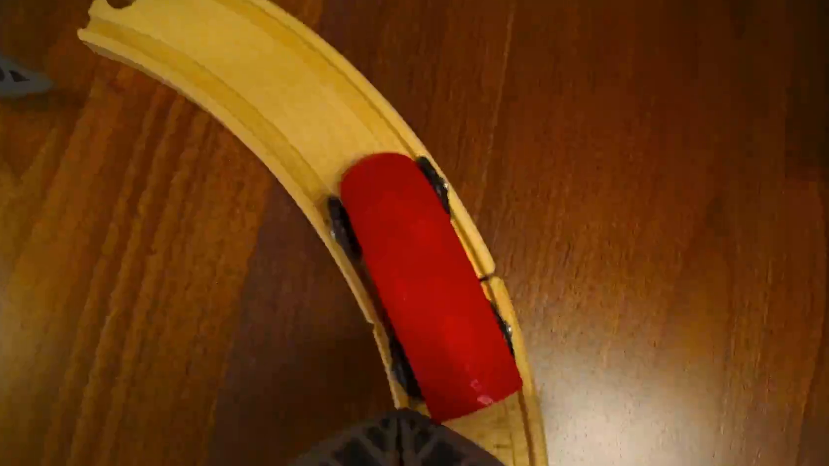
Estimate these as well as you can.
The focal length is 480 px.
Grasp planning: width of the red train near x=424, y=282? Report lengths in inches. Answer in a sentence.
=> The physical width of the red train near x=424, y=282 comes out to 1.0 inches.
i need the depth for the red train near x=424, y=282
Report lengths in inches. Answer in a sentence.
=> The estimated depth of the red train near x=424, y=282 from the camera is 4.6 inches.
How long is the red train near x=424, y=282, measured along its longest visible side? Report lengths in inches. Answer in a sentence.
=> A ruler laid along the red train near x=424, y=282 would read about 2.8 inches.
